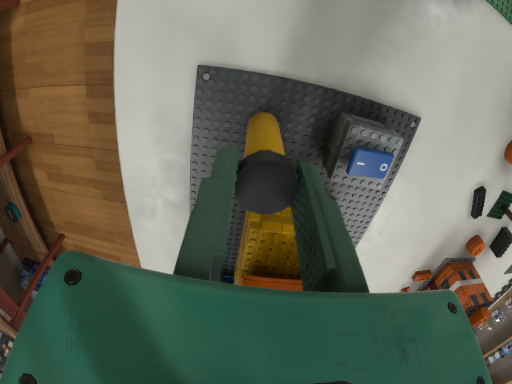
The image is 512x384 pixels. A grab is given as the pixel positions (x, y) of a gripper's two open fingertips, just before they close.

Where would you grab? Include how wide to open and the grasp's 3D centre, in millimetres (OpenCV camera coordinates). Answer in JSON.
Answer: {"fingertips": [[345, 189], [370, 100]], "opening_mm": 82, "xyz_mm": [83, -36, 188]}

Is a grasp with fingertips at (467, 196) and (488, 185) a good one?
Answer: Yes

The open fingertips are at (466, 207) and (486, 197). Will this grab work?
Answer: Yes

